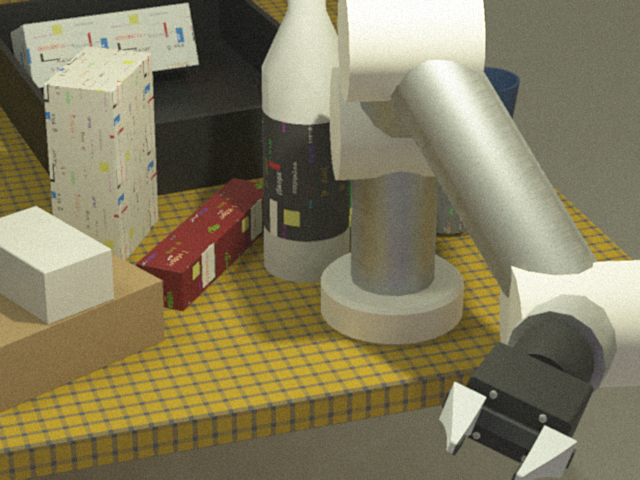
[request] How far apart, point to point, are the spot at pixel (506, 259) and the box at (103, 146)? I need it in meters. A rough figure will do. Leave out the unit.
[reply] 0.4
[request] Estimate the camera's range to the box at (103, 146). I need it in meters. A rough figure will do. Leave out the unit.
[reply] 1.5
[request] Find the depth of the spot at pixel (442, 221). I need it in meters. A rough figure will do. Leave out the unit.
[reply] 1.6
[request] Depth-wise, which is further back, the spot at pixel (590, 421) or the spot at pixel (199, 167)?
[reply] spot at pixel (590, 421)
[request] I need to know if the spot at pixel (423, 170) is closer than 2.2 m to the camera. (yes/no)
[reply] Yes
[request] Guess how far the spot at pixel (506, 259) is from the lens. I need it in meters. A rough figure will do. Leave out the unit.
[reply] 1.3
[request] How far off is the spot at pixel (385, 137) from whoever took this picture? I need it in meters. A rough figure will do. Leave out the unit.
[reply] 1.4
